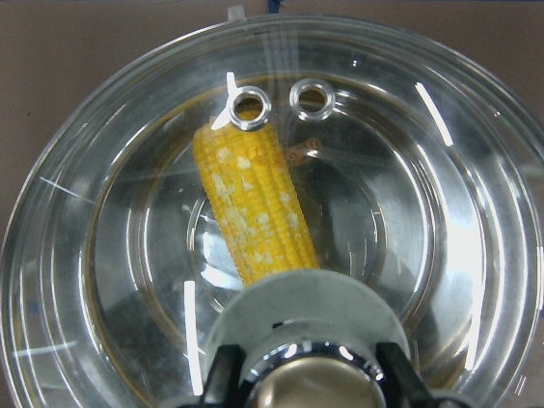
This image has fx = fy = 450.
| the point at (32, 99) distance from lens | 33.5 centimetres |
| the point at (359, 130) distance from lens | 24.7 centimetres |
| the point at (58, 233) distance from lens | 20.0 centimetres |
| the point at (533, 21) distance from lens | 31.8 centimetres |
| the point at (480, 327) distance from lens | 22.2 centimetres |
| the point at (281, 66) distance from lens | 20.5 centimetres |
